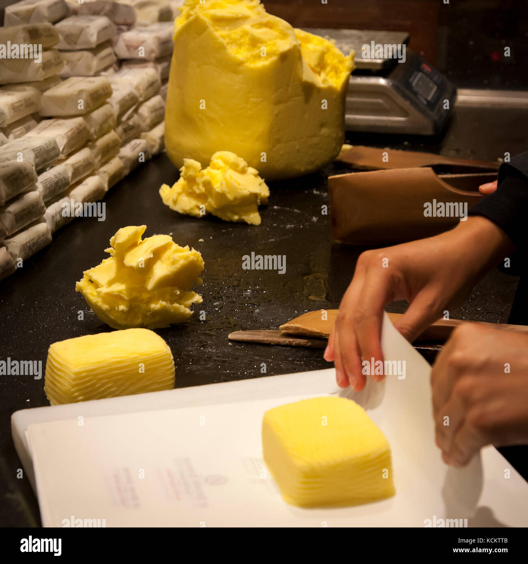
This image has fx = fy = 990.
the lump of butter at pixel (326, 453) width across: 8.2 centimetres
